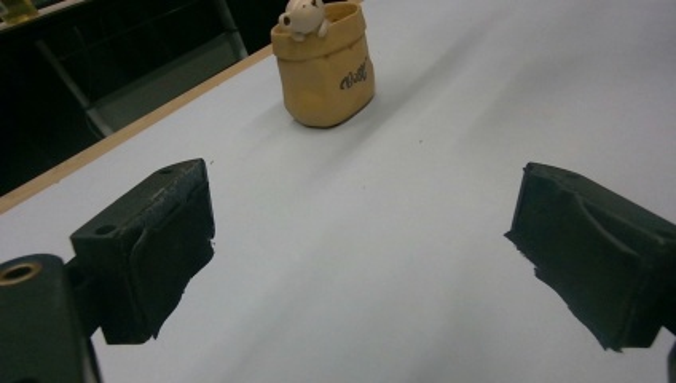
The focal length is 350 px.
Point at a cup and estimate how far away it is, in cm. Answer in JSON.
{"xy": [324, 67], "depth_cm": 26.3}
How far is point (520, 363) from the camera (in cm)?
13.3
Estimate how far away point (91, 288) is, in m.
0.064
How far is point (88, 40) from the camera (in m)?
1.363
